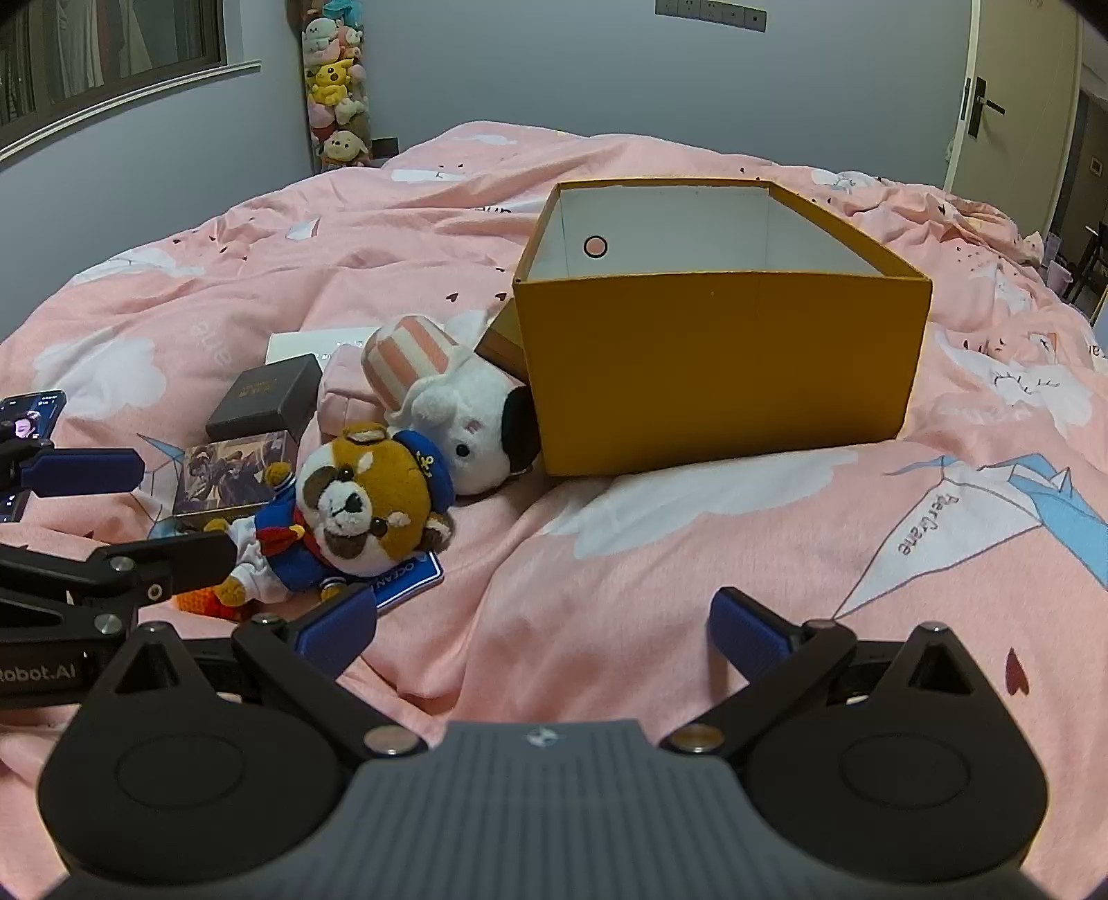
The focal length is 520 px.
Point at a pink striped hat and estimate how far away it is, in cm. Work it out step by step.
Location: (409, 351)
Edges: (370, 384), (439, 329)
Span in the image = √((439 - 370)² + (384 - 329)²) = 88 px
Physical span ≈ 5.2 cm
Distance from the camera = focal length × physical span / span in the image = 520 × 5.2 / 88 = 30.7 cm
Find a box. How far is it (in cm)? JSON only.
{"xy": [694, 320], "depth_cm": 23.4}
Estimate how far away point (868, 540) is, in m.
0.152
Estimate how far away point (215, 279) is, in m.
0.429
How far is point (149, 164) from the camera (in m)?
1.026
